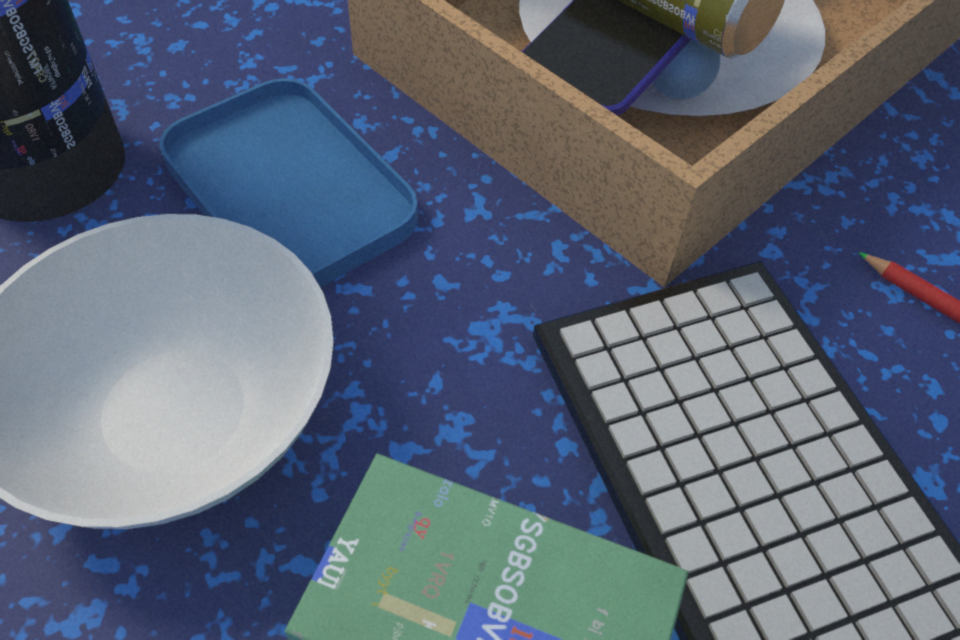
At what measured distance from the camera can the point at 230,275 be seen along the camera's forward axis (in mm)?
441

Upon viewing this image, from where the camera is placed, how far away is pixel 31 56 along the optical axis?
42.6 cm

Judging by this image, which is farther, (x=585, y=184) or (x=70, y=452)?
(x=585, y=184)

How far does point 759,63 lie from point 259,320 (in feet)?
1.17

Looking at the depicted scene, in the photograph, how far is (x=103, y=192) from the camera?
0.51 m

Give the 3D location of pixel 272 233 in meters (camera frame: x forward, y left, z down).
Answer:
(0.491, 0.113, -0.047)

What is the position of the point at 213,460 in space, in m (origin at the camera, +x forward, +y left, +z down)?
(0.408, 0.120, 0.064)

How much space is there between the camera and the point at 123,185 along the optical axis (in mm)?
512

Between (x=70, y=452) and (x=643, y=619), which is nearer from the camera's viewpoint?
(x=643, y=619)

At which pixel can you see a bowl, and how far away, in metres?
(155, 369), 0.436 metres

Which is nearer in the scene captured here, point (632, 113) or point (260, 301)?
point (260, 301)

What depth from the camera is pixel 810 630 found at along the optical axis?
0.36m

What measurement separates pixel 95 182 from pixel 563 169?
257mm

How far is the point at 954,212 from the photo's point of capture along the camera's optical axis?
520 millimetres

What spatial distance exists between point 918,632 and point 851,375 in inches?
5.27

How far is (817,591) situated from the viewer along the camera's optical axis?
36.9cm

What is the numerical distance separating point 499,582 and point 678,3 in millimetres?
330

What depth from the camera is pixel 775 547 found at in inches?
14.94
